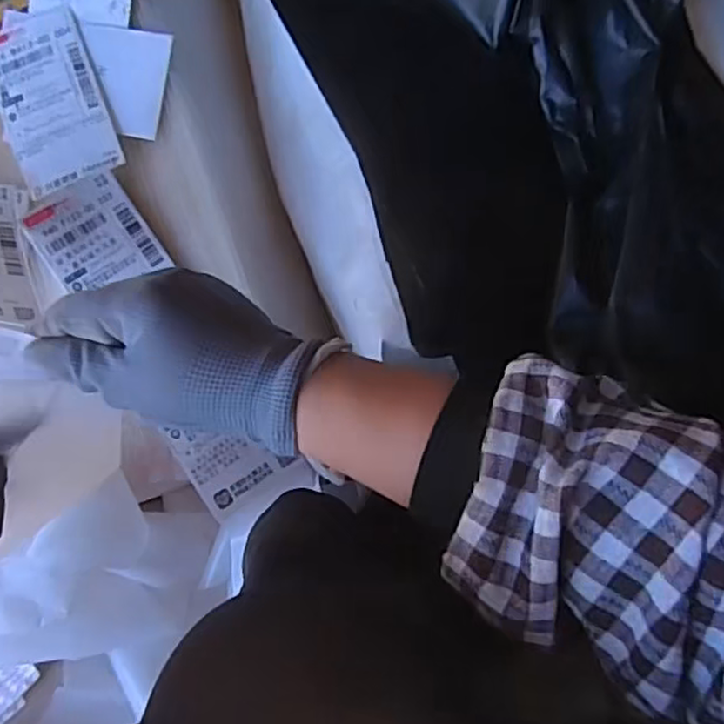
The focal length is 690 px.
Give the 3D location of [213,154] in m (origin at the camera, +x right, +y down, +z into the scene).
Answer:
(-0.114, -0.156, 0.506)

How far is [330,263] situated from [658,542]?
12.88 inches

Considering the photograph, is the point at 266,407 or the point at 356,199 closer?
the point at 266,407

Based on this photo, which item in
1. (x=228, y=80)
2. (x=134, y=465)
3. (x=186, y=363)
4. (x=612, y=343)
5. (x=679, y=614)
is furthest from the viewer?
(x=228, y=80)

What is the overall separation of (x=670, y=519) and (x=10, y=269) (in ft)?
1.34

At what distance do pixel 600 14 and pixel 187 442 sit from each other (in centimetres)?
38.5

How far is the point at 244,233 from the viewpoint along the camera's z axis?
50.6cm

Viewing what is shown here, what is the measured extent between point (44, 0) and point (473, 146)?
13.11 inches

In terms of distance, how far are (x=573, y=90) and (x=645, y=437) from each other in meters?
0.29

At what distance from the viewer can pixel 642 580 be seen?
0.787 ft

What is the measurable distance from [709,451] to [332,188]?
33.0cm

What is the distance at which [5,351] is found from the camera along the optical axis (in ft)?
0.99

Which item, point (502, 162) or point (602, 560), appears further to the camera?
point (502, 162)

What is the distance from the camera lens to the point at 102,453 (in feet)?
1.52

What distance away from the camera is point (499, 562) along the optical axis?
0.853 ft

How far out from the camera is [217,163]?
0.51 m

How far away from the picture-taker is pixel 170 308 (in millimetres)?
286

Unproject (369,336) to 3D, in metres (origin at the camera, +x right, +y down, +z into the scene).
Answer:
(0.002, -0.018, 0.487)

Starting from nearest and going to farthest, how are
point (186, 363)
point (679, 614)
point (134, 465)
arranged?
point (679, 614)
point (186, 363)
point (134, 465)

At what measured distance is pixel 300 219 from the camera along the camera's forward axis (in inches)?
20.91

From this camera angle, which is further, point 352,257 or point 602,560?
point 352,257

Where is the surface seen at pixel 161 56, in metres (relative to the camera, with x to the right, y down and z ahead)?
(-0.150, -0.225, 0.493)

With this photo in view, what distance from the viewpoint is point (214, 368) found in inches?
11.38
